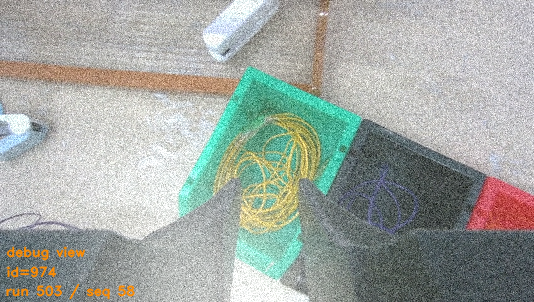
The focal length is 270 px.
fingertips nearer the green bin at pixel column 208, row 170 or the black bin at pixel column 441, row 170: green bin
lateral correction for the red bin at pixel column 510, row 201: right
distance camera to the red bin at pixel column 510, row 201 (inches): 9.6
